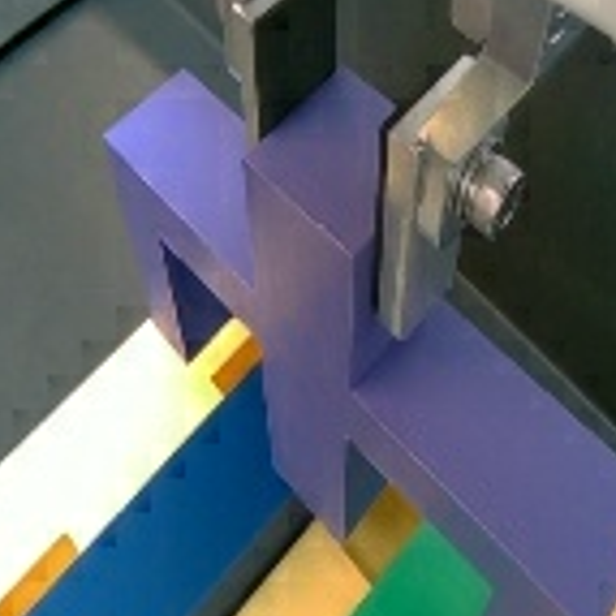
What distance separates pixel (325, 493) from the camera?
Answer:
19.9 cm
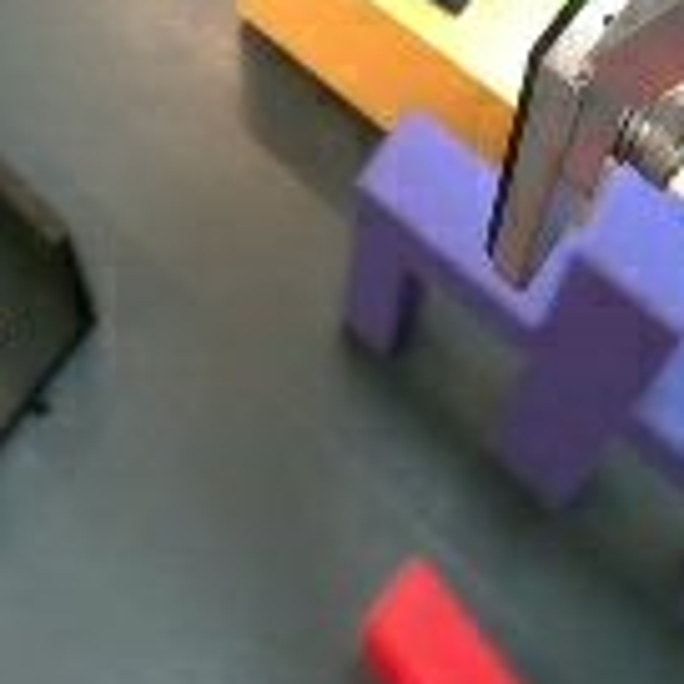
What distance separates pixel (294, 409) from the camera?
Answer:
28.7 cm
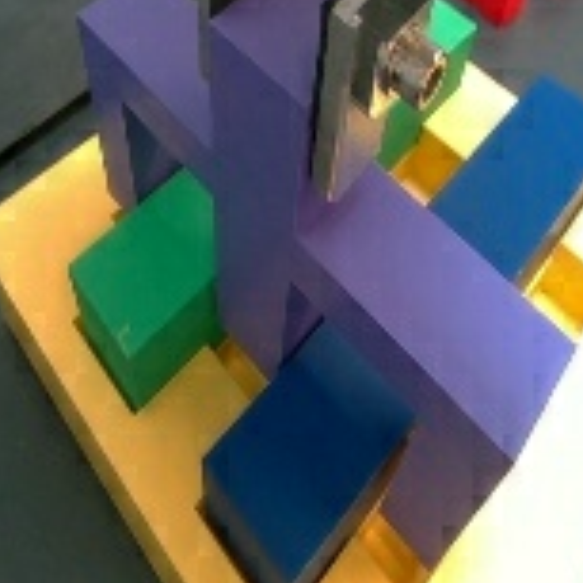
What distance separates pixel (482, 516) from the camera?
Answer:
20.4 cm
